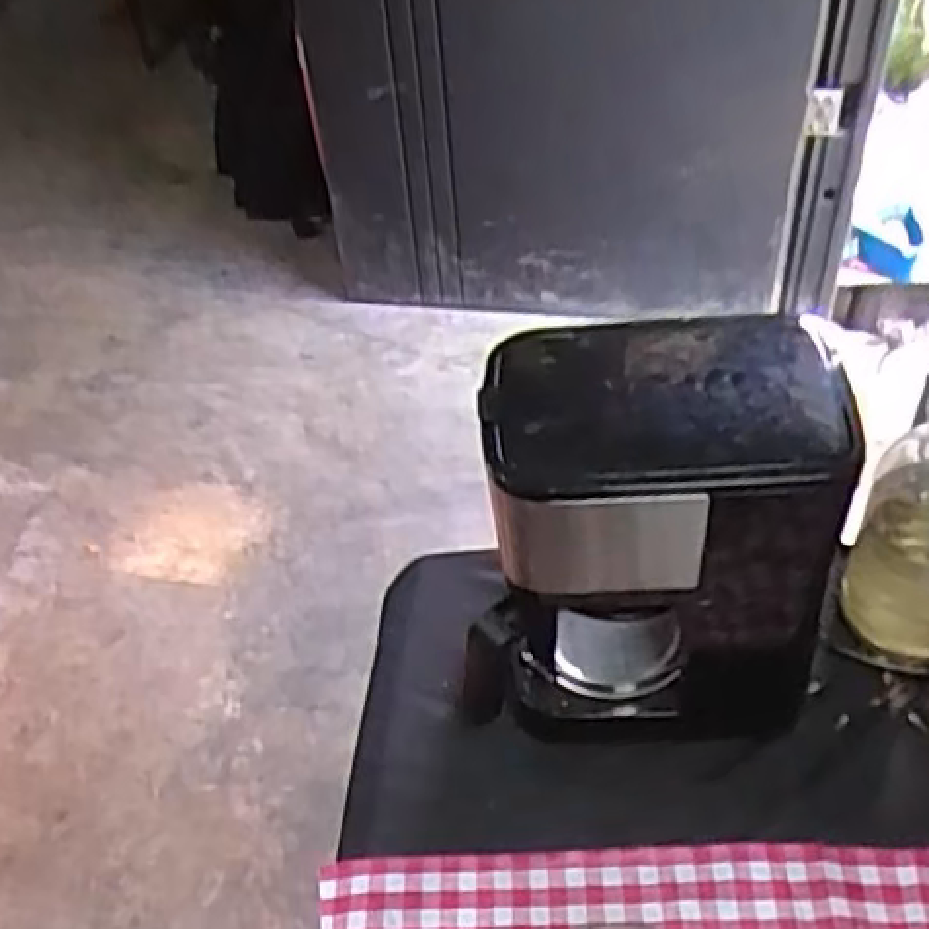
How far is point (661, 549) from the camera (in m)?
0.63
